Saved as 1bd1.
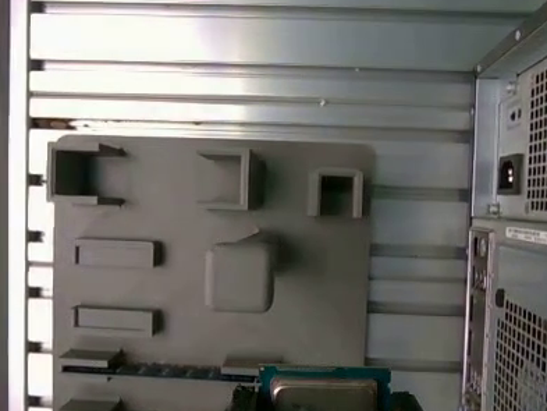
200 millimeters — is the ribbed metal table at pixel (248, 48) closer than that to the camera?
No.
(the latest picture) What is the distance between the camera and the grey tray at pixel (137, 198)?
383 millimeters.
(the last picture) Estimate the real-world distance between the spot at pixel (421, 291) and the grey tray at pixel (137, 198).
205 millimeters.
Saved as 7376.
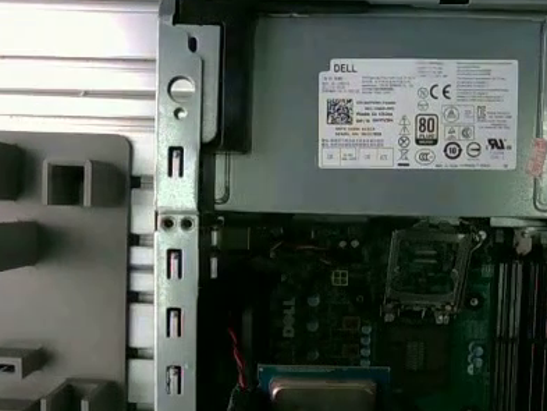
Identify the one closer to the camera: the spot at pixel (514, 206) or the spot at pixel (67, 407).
The spot at pixel (514, 206).
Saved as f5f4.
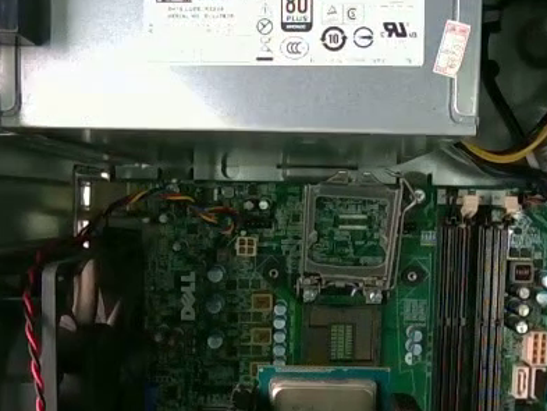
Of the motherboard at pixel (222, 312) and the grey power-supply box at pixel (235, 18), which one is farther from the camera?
The motherboard.
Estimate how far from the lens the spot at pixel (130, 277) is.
239 millimeters.
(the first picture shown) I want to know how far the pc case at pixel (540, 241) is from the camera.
243 millimeters.
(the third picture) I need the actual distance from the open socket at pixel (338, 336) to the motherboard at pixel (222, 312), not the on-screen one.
65 millimeters.
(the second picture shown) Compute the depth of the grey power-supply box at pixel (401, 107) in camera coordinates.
216 millimeters.
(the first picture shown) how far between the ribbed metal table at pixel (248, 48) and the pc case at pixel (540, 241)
232 millimeters.
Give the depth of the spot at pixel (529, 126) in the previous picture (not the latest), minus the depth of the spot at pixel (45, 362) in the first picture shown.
-185 millimeters.
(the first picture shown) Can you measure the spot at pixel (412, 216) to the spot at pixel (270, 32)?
158 millimeters.
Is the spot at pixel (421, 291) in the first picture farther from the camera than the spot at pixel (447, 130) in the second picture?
Yes.
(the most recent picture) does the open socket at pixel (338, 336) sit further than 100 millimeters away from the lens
Yes.
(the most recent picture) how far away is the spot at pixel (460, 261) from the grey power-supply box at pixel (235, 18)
189 millimeters.
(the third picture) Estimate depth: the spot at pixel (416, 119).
154 millimeters.
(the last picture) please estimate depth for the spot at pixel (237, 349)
299 millimeters.
